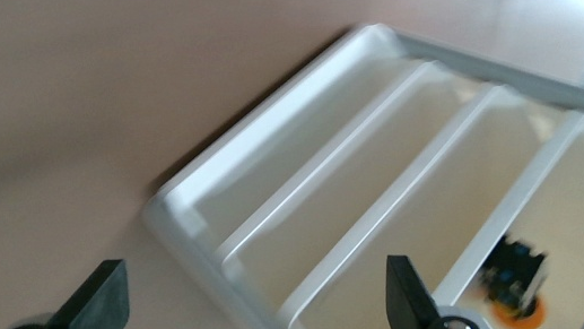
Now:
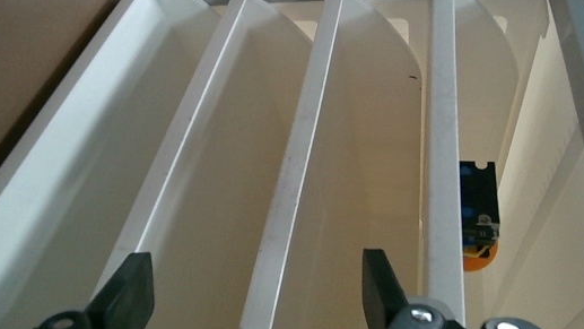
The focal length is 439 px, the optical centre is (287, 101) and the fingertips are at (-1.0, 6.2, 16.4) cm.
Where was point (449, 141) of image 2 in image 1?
[503, 220]
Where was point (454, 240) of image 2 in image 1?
[464, 281]
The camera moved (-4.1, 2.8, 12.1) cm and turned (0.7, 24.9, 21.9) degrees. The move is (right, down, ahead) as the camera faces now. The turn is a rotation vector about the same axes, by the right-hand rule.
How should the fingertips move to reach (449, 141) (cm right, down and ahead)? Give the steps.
In image 1: (503, 220)
Lens distortion: small
With the camera's turn undone = (503, 220) rotated by (-0.7, -24.9, -21.9) degrees = (327, 166)
Shift in x = 327 − 449 = -122 px
Pixels from centre = 327 − 287 = 40 px
Depth = (focal length × move right − pixels from centre × move ahead) / shift = (439 × (-4.1) − 40 × 12.1) / (-122) = (-1799.9 − 484) / (-122) = -2283.9 / (-122) = 18.7 cm
Right of the camera = (x − centre x) × depth / focal length = (449 − 287) × 18.7 / 439 = 6.9 cm
Down from the camera = (y − centre y) × depth / focal length = (141 − 101) × 18.7 / 439 = 1.7 cm
From the fingertips = (right, down, depth) − fingertips = (6.9, 1.7, 18.7) − (-1.0, 6.2, 16.4) = (7.9, -4.5, 2.3) cm
Between the fingers? no
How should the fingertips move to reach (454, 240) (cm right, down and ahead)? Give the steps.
In image 1: (464, 281)
Lens distortion: small
With the camera's turn undone = (464, 281) rotated by (-0.7, -24.9, -21.9) degrees = (318, 232)
Shift in x = 318 − 454 = -136 px
Pixels from centre = 318 − 287 = 31 px
Depth = (focal length × move right − pixels from centre × move ahead) / shift = (439 × (-4.1) − 31 × 12.1) / (-136) = (-1799.9 − 375.1) / (-136) = -2175 / (-136) = 16.0 cm
Right of the camera = (x − centre x) × depth / focal length = (454 − 287) × 16.0 / 439 = 6.1 cm
Down from the camera = (y − centre y) × depth / focal length = (240 − 101) × 16.0 / 439 = 5.1 cm
From the fingertips = (right, down, depth) − fingertips = (6.1, 5.1, 16.0) − (-1.0, 6.2, 16.4) = (7.1, -1.1, -0.4) cm
Between the fingers? no
